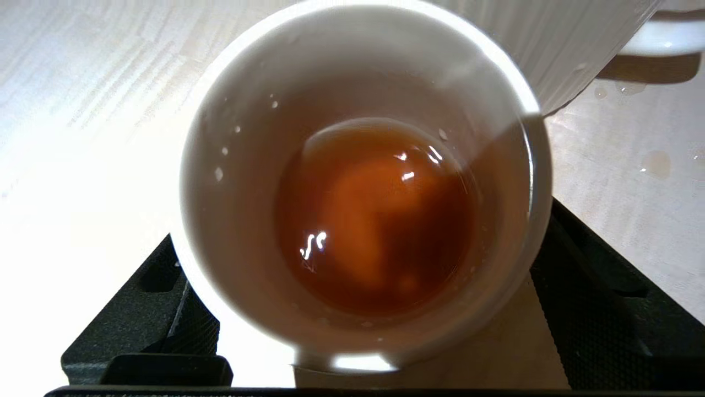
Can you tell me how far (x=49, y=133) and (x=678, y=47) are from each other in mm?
302

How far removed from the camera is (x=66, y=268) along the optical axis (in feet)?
0.59

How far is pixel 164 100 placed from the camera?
196 millimetres

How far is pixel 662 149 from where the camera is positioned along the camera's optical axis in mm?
148

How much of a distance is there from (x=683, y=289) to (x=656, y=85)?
8.7 centimetres

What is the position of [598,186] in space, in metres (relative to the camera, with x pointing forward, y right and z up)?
(0.149, 0.103, 0.006)

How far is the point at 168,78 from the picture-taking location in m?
0.20

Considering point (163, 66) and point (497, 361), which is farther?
point (163, 66)

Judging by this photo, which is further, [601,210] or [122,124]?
[122,124]

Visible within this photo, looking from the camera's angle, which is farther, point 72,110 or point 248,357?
point 72,110

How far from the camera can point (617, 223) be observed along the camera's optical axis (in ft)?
0.47

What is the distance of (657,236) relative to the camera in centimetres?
14.1

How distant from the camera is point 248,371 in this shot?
0.501ft

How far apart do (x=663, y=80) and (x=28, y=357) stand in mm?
322

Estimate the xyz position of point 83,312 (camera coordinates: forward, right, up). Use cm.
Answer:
(17.2, -13.3, -5.5)

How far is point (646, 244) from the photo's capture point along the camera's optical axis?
0.14m

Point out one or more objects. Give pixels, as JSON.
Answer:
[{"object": "small glossy white ceramic cup", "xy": [231, 165]}]

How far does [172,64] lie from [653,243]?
0.25 meters
